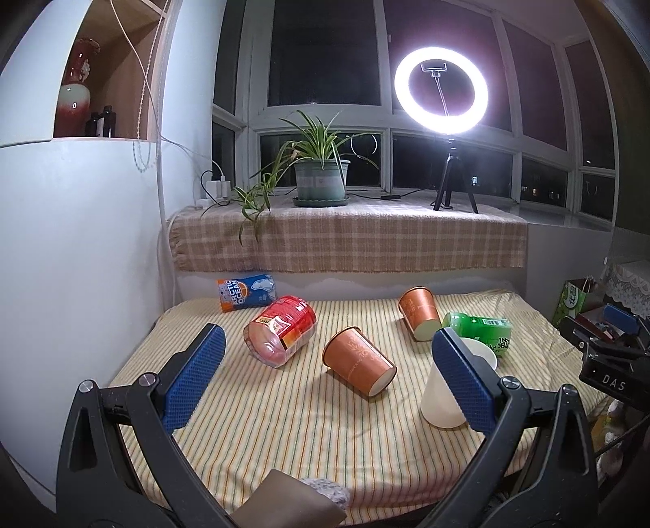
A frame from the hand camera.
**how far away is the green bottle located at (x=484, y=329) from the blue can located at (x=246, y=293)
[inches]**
17.3 inches

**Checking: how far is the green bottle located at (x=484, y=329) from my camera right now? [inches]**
12.5 inches

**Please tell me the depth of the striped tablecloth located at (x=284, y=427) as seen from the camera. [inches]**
9.3 inches

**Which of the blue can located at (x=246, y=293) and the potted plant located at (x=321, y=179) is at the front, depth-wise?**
the blue can

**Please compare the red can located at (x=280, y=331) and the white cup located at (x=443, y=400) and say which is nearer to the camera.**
the white cup

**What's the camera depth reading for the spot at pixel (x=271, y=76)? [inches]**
40.0 inches

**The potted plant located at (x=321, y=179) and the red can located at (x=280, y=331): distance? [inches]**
15.0 inches

